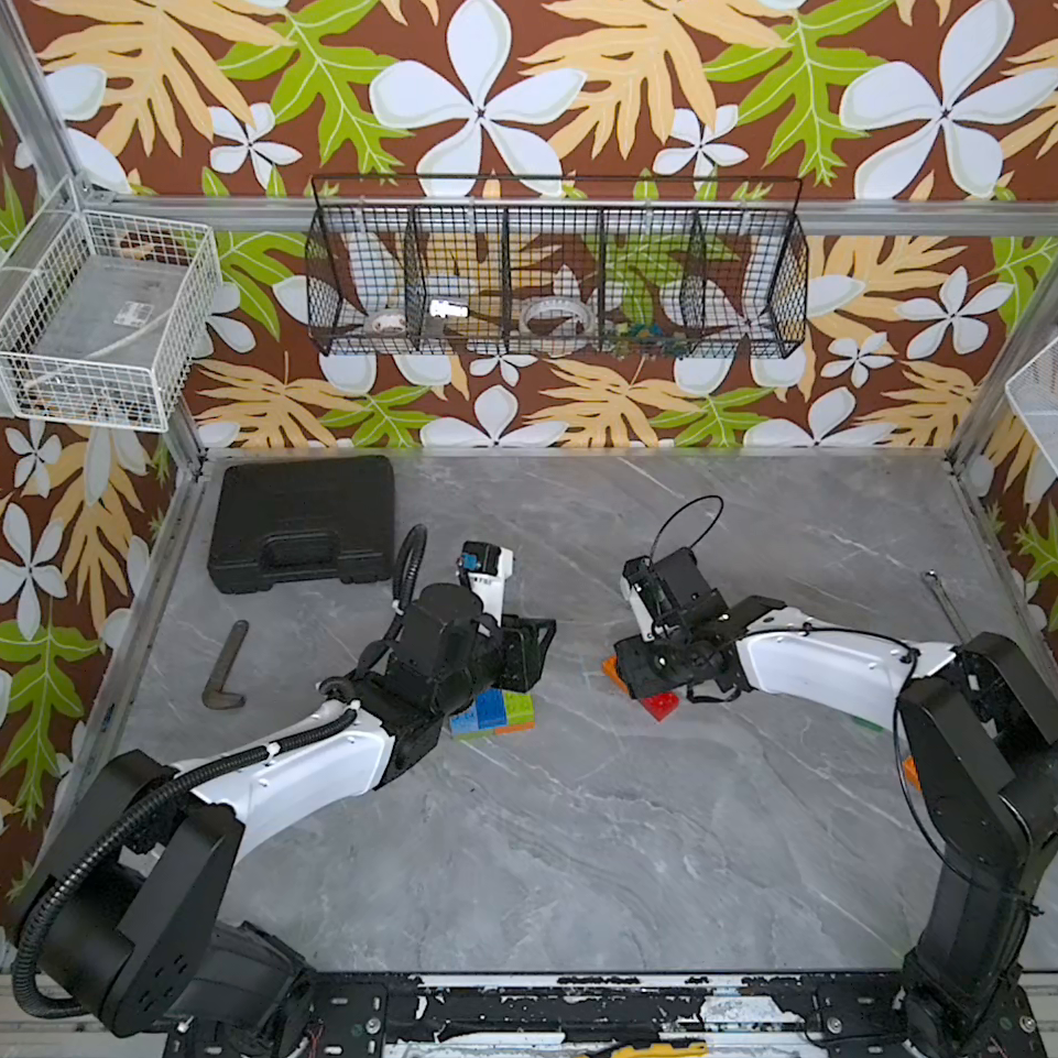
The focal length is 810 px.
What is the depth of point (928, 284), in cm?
104.8
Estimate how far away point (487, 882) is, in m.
0.846
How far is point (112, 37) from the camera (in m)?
0.818
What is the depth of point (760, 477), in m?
1.215
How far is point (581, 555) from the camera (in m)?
1.113
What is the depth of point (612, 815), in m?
0.888
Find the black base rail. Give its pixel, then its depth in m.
(778, 1022), 0.769 m
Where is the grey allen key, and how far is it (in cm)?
(215, 694), 97.3 cm
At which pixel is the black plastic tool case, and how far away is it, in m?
(269, 524), 1.055 m
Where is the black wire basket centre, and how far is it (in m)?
(663, 266), 0.986 m
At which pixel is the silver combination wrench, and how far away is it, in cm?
(930, 576), 109.1 cm
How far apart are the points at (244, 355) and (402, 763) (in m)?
0.715
